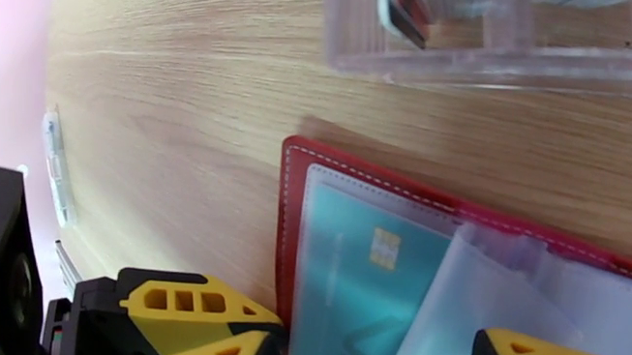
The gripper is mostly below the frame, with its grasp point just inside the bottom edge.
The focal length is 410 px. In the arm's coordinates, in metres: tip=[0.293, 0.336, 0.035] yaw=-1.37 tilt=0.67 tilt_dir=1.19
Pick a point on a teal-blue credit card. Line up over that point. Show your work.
Teal-blue credit card: pixel (369, 262)
Going straight down, the gripper lands at: (414, 319)
Error right in the picture ≈ -0.016 m
Error up in the picture ≈ 0.012 m
Picture right, in the arm's axes = (cos(yaw), sin(yaw)) = (cos(-1.37), sin(-1.37)) = (0.199, -0.980)
Picture up, in the arm's axes = (-sin(yaw), cos(yaw)) = (0.980, 0.199)
Move = error right · picture right + error up · picture up = -0.016 · (0.199, -0.980) + 0.012 · (0.980, 0.199) = (0.009, 0.018) m
Target = tip + move = (0.293, 0.336) + (0.009, 0.018) = (0.302, 0.354) m
Length of the move = √(0.009² + 0.018²) = 0.02012 m
Lined up before moving (within 0.02 m)? 0.02012 ≥ 0.02, so no
